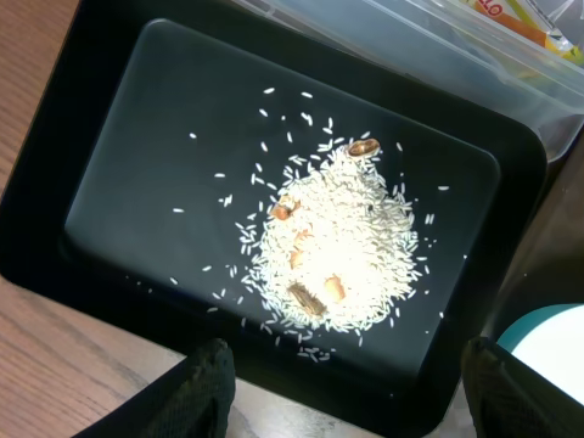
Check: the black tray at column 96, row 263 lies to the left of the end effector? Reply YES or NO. YES.
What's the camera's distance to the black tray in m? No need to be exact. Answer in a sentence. The depth at the black tray is 0.25 meters.
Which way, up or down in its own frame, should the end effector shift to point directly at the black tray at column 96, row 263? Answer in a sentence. In the end effector's frame, pointing straight at the black tray at column 96, row 263 requires the gripper to move down.
